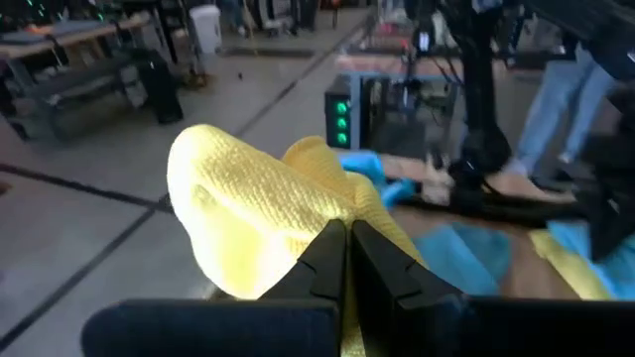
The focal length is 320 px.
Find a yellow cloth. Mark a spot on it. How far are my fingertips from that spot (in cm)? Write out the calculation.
Where the fingertips would meet: pixel (349, 237), depth ≈ 11.0 cm
Yellow cloth: pixel (570, 264), depth ≈ 52.3 cm
Ahead = object depth - fingertip depth = 52.3 - 11.0 = 41.3 cm
Right of the fingertips ≈ 40.2 cm
Down from the fingertips ≈ 11.8 cm
Distance = √(ahead² + right² + down²) = √(41.3² + 40.2² + 11.8²) = 58.8 cm
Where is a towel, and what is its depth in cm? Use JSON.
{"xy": [463, 249], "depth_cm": 52.7}
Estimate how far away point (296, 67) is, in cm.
446.5
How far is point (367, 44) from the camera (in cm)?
175.1
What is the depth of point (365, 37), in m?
1.868
